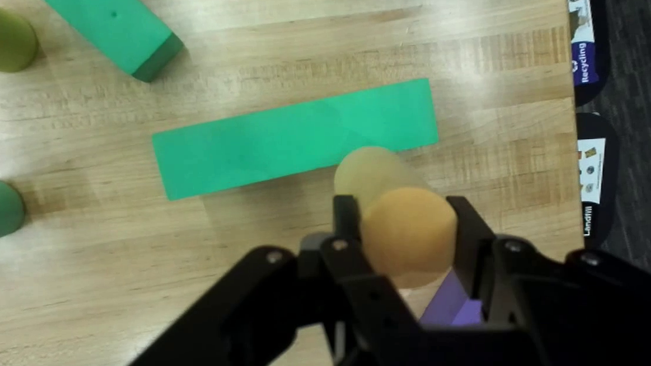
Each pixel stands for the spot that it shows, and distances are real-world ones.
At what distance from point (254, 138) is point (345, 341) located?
14.5 centimetres

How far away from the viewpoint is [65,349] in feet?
0.995

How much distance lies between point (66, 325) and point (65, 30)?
201 millimetres

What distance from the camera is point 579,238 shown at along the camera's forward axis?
1.117 feet

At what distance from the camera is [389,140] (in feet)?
0.769

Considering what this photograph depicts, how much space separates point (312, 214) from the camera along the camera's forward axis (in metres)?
0.312

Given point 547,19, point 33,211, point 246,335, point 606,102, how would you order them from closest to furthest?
1. point 246,335
2. point 33,211
3. point 547,19
4. point 606,102

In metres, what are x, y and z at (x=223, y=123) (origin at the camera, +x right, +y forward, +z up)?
(-0.053, 0.224, 0.031)

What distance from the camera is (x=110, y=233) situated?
29.8cm

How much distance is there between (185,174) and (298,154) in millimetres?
60

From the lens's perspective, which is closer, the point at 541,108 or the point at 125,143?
the point at 125,143

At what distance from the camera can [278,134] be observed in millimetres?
227

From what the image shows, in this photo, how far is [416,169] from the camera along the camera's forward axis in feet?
1.044

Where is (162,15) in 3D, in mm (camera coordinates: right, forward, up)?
(-108, 285, 112)

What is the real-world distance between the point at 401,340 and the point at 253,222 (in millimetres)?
236

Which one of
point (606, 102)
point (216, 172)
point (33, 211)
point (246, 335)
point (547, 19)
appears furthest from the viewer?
point (606, 102)

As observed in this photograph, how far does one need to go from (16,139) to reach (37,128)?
0.015m

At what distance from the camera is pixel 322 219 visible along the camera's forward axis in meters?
0.313

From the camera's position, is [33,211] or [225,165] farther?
[33,211]

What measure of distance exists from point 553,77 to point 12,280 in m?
0.413

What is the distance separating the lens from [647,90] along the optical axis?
143.2cm

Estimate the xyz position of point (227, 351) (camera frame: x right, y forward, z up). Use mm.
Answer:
(-20, 87, -34)
